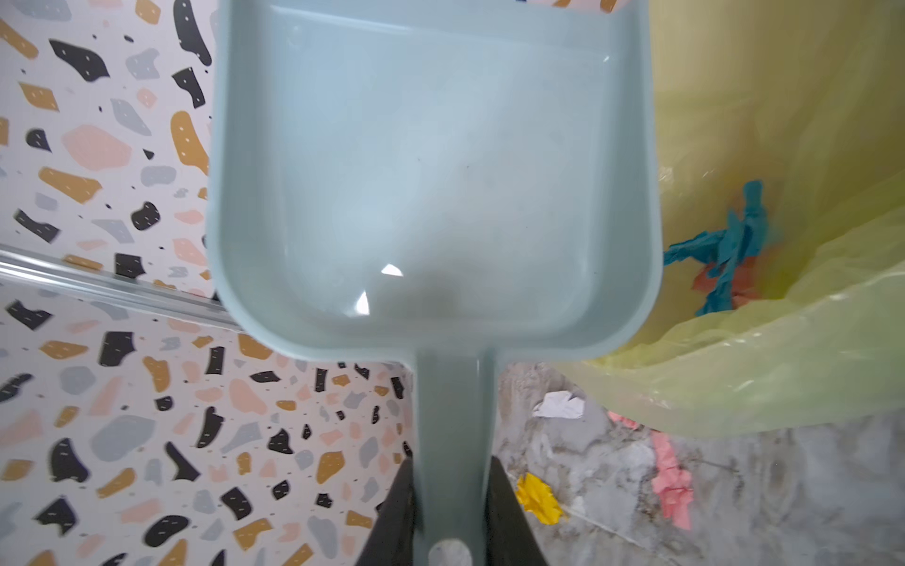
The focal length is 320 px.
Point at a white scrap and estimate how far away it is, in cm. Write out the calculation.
Pixel: (557, 406)
Endpoints: (539, 403), (585, 405)
Size in the image = √((585 − 539)² + (405 − 403)²) = 46 px
True size ≈ 6.4 cm
Depth = focal length × true size / size in the image = 320 × 6.4 / 46 = 44.5 cm
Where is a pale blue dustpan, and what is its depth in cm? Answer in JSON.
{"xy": [430, 187], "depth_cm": 10.7}
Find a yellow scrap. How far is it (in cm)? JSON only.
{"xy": [538, 498], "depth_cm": 42.6}
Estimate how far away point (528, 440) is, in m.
0.469
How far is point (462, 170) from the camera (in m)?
0.108
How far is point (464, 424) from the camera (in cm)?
8.1
